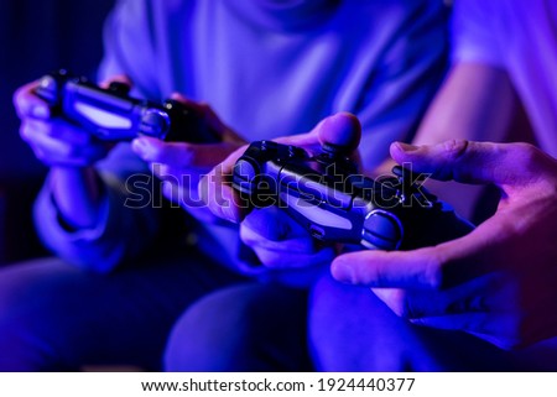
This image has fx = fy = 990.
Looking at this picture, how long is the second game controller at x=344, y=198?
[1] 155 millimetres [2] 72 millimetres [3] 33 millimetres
[1] 155 millimetres
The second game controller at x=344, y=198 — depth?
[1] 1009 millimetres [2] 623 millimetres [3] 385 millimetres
[2] 623 millimetres
